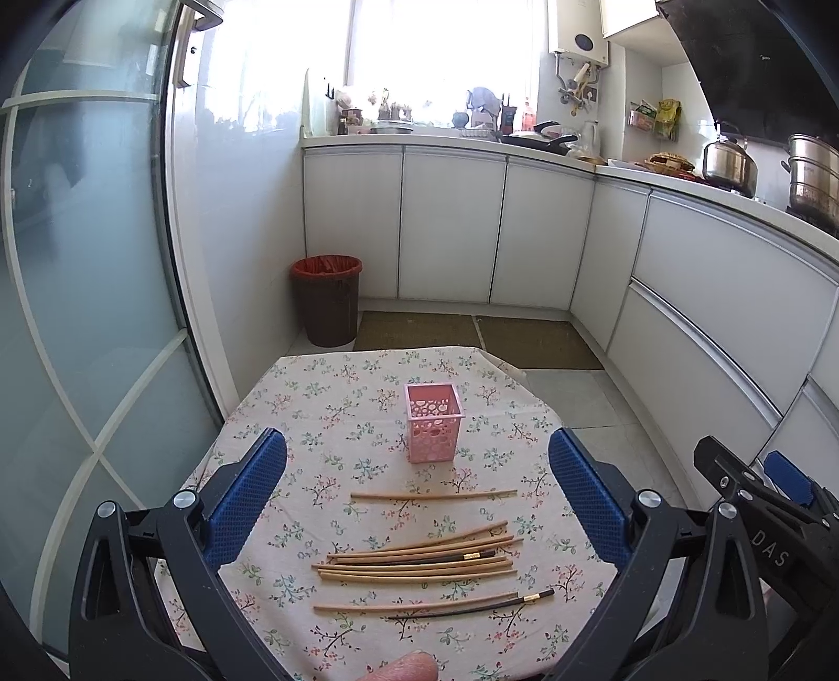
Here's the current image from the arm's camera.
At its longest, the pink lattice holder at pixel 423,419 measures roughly 12 cm.
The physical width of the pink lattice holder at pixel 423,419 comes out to 7 cm.
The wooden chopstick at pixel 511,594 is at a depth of 29 cm.
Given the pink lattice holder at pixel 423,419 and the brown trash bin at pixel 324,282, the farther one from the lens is the brown trash bin.
